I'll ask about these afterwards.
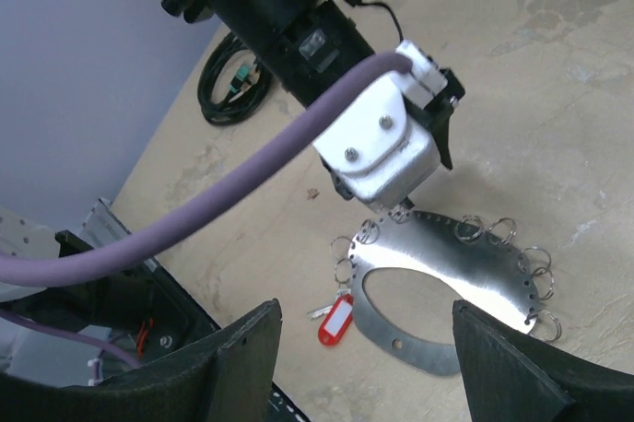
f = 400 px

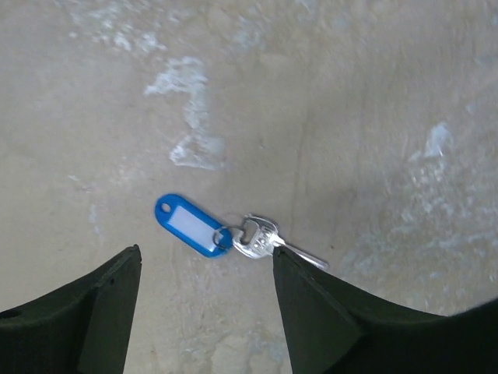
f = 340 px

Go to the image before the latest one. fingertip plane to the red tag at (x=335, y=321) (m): 0.12
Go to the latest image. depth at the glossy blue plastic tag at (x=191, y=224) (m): 0.19
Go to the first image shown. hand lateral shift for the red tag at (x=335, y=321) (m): left by 0.03
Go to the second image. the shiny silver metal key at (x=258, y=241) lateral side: right
